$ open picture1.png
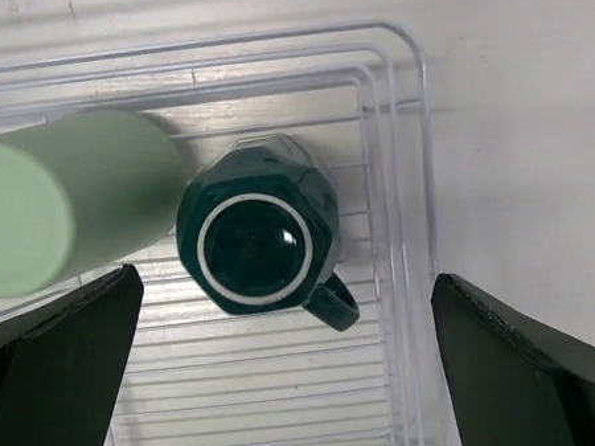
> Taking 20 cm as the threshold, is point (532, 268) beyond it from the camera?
Yes
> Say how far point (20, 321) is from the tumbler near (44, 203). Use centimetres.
9.6 cm
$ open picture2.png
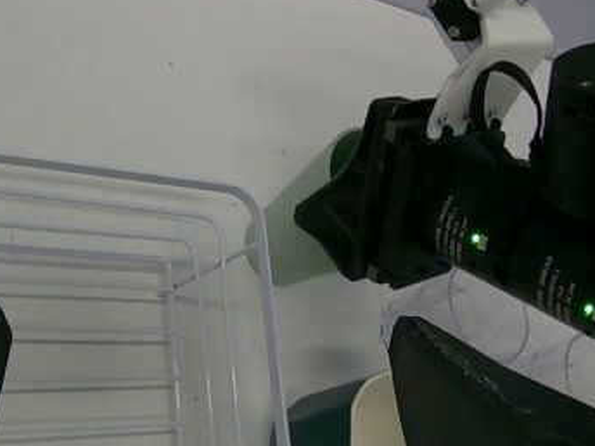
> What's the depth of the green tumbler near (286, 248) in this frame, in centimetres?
50.0 cm
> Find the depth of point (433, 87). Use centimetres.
73.9 cm
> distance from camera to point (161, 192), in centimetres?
50.3 cm
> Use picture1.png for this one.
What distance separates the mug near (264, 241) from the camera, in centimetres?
20.9 cm
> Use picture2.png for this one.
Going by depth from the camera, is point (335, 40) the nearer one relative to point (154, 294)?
No
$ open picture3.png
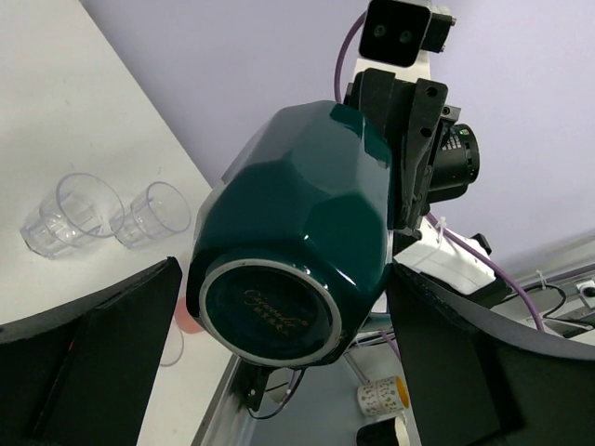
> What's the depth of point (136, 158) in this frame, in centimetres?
64.8 cm
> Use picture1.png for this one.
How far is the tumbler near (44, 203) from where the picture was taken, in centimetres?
18.9 cm
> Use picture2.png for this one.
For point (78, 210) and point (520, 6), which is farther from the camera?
Point (78, 210)
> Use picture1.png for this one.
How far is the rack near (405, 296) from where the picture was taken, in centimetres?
35.4 cm
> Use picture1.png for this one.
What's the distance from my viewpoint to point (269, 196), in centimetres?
20.5 cm
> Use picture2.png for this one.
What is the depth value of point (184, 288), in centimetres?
48.6 cm
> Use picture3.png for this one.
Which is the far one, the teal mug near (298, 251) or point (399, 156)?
Point (399, 156)
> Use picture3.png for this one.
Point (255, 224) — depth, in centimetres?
10.4 cm
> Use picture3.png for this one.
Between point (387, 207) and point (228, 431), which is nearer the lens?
Point (387, 207)
